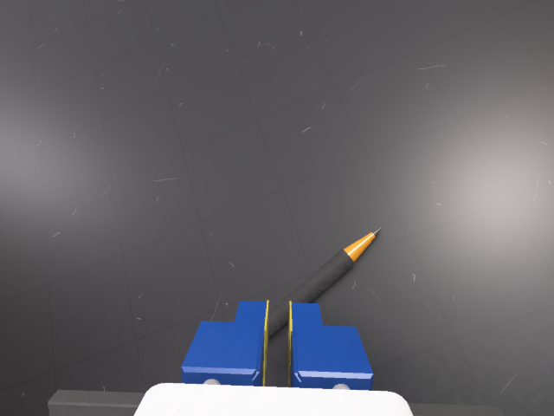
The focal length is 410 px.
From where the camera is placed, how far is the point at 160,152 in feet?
0.849

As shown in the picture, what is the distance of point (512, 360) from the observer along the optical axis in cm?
17.3

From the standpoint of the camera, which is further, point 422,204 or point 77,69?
point 77,69

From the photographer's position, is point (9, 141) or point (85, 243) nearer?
point (85, 243)

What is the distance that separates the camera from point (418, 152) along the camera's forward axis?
21.6 cm

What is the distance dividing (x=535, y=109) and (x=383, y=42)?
0.092m

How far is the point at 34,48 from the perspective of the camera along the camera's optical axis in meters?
0.327

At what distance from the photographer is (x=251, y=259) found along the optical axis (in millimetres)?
218

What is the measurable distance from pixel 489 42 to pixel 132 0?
258mm

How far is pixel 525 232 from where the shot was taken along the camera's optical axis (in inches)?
7.45

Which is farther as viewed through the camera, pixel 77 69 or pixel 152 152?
pixel 77 69

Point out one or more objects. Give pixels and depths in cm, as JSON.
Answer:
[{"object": "pen", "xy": [318, 281], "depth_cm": 19.6}]

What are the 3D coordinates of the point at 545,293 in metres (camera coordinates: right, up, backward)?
(0.118, -0.037, -0.179)

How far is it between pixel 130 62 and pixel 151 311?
18.1 centimetres

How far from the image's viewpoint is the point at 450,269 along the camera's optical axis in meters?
0.192

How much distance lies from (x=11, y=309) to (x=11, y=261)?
3.2 cm

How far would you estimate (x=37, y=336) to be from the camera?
23.5 centimetres

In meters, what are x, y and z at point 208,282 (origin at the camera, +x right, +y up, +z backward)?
(-0.037, -0.040, -0.220)
